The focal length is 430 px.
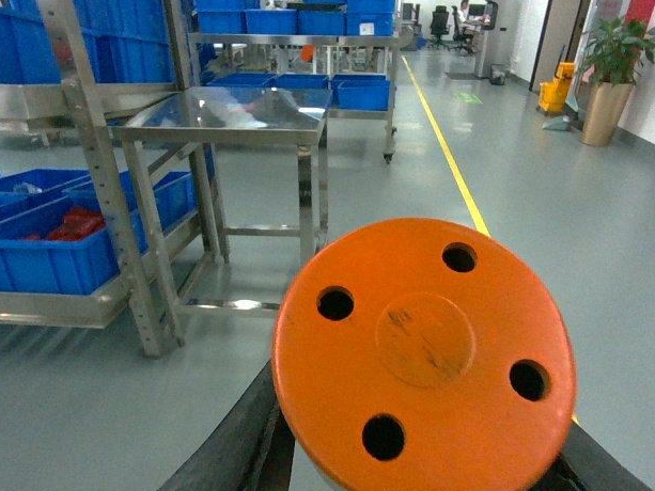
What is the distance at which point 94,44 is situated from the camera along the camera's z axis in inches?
49.90

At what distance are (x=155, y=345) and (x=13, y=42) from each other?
0.912 meters

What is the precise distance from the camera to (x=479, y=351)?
0.063 m

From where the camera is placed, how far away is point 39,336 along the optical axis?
1.582m

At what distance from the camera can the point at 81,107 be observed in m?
1.035

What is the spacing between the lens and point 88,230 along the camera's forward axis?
144.9 centimetres

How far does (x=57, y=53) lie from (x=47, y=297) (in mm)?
627

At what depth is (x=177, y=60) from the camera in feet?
5.143

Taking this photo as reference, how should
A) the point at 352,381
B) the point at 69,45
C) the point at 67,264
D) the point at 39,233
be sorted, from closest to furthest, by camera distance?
the point at 352,381, the point at 69,45, the point at 67,264, the point at 39,233

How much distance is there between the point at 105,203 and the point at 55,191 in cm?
70.7

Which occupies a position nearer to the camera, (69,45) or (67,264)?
(69,45)

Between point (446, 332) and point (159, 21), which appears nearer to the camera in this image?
point (446, 332)

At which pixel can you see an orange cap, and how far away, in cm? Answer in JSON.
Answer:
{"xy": [425, 361], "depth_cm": 6.3}

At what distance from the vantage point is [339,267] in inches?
2.65

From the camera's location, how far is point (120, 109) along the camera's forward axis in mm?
1200

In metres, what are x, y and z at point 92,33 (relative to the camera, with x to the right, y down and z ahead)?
(-0.663, -0.600, 1.242)

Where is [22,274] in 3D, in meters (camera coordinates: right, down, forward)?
(-0.836, 0.081, 1.194)
